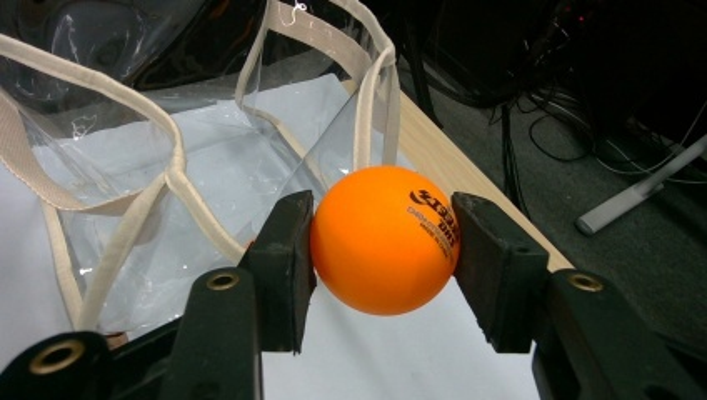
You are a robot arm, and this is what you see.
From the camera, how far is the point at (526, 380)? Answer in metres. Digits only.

0.310

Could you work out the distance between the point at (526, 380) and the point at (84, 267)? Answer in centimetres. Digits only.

38.9

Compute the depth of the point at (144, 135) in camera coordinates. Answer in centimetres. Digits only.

39.9

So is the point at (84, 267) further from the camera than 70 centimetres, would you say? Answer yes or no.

no

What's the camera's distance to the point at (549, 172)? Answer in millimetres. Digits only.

1411

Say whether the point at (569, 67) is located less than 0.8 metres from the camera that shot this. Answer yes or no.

no

